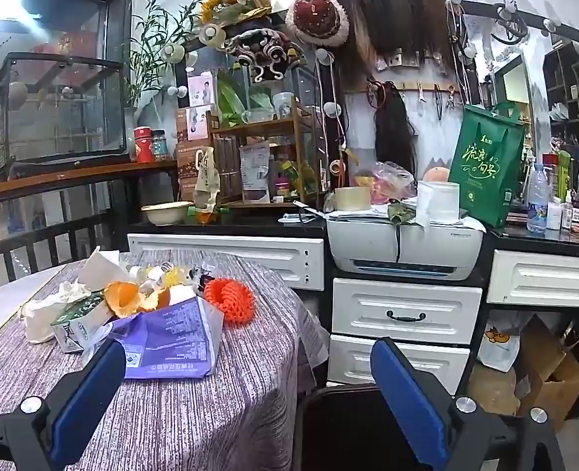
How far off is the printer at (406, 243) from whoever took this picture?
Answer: The camera is 69.3 cm from the printer at (406, 243).
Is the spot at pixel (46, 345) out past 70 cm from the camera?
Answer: No.
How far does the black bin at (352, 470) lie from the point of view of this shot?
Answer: Looks like 49.4 cm.
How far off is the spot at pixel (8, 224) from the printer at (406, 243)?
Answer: Around 168.0 cm.
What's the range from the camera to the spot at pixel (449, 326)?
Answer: It's about 73.3 cm away.
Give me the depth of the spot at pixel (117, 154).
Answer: Depth: 113.6 cm.
